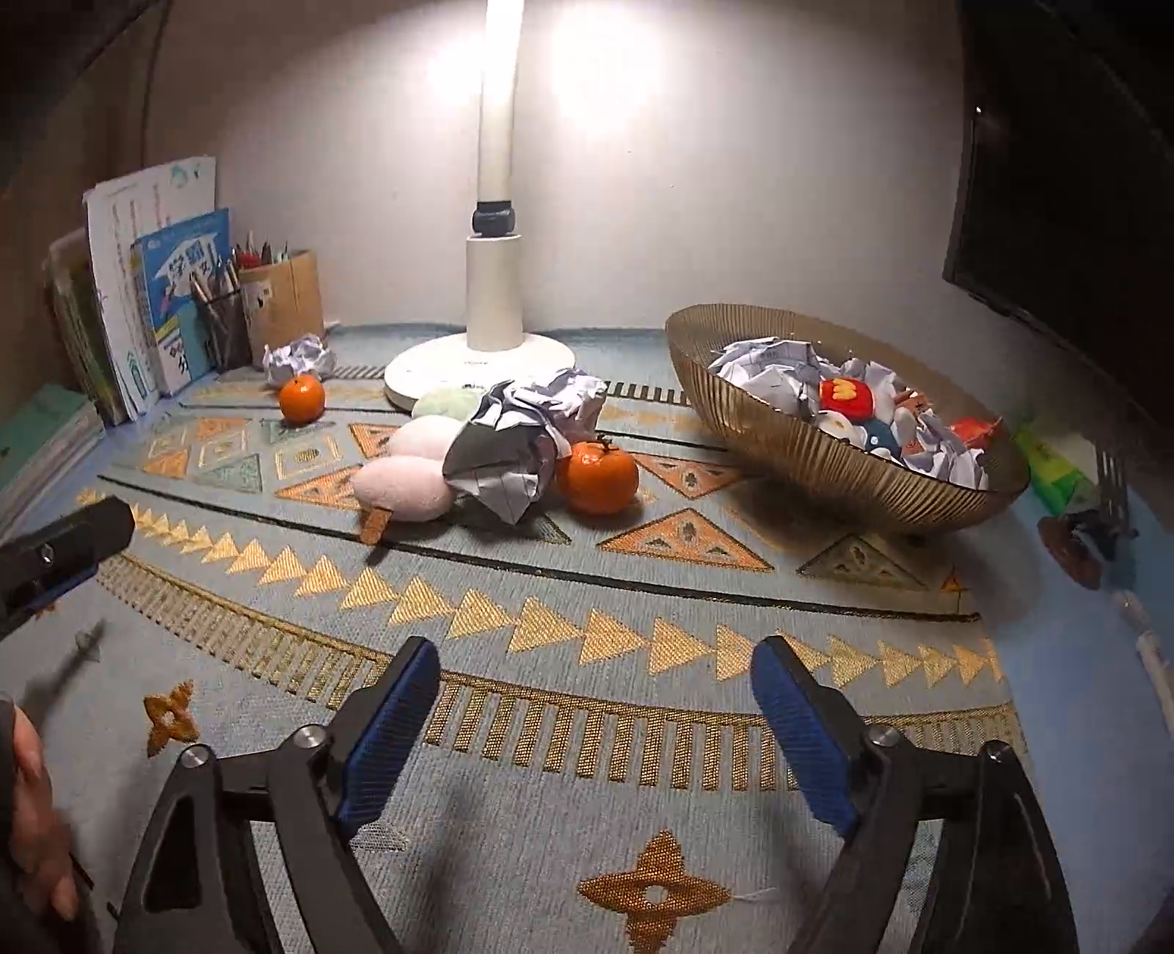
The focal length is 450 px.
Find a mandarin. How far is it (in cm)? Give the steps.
Pixel: (596, 476)
Edge pixels: (557, 478), (639, 478)
Size in pixels = 639 - 557 = 82 px
Actual size ~ 4.0 cm
Distance from the camera = focal length * actual size / size in pixels = 450 * 4.0 / 82 = 22.0 cm
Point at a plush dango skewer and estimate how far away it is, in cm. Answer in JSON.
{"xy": [412, 470], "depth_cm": 20.6}
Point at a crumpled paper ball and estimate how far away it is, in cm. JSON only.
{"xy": [514, 448], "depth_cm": 20.7}
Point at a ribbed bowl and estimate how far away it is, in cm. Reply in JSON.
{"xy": [808, 448], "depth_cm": 17.7}
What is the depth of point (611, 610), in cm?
18.5
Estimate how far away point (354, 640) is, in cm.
16.1
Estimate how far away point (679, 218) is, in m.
0.33
